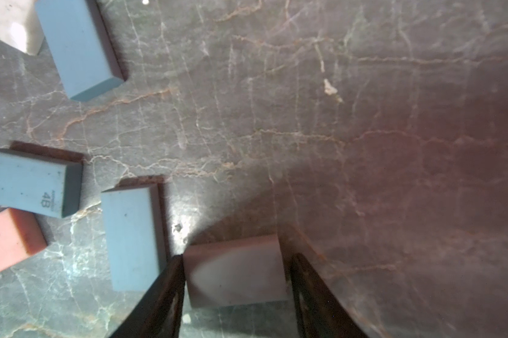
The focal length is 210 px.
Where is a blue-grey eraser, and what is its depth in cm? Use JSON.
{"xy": [69, 16], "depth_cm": 9.3}
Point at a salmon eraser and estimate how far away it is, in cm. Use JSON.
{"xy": [2, 241], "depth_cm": 10.1}
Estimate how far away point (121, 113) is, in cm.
10.3
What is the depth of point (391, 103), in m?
0.090
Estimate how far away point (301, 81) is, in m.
0.093
